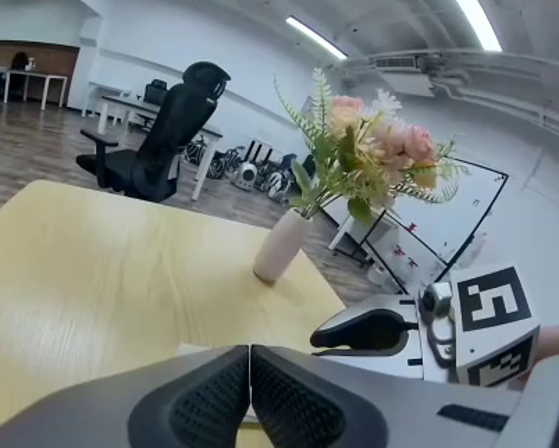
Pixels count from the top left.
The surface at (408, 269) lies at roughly 2.809 m from the camera.
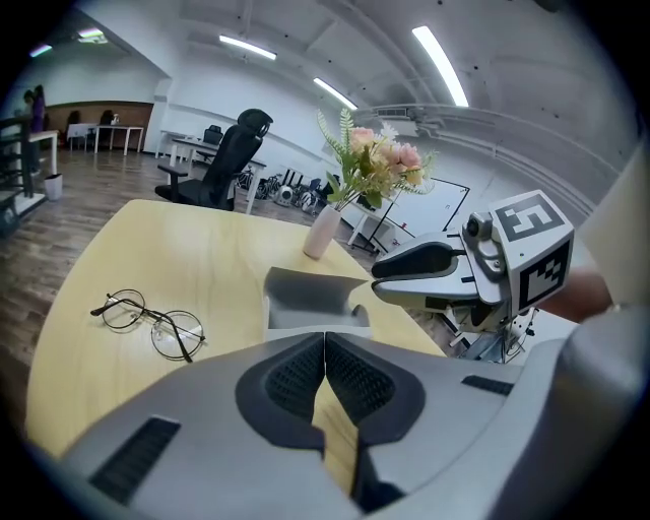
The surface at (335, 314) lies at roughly 0.244 m from the camera.
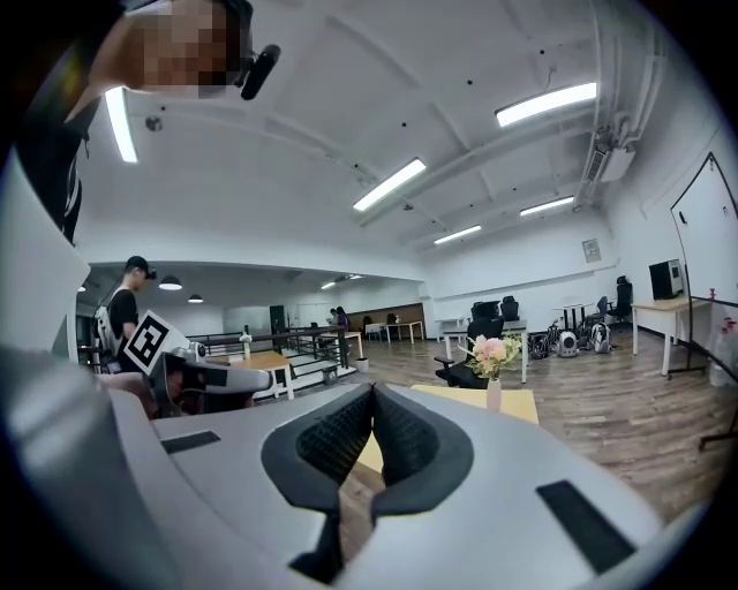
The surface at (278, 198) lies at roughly 2.944 m from the camera.
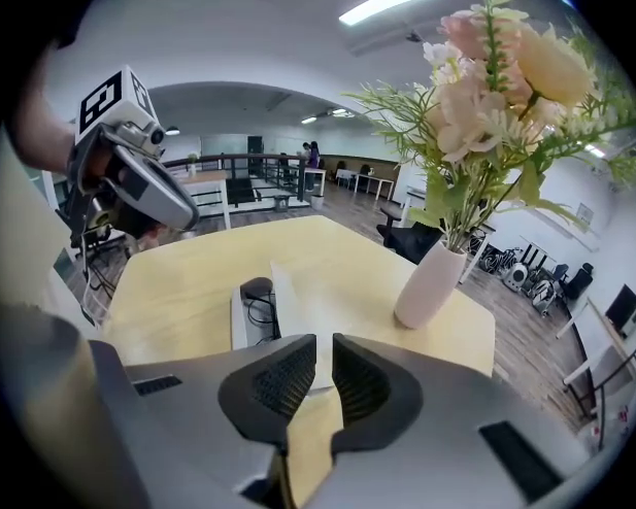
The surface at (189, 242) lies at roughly 0.352 m from the camera.
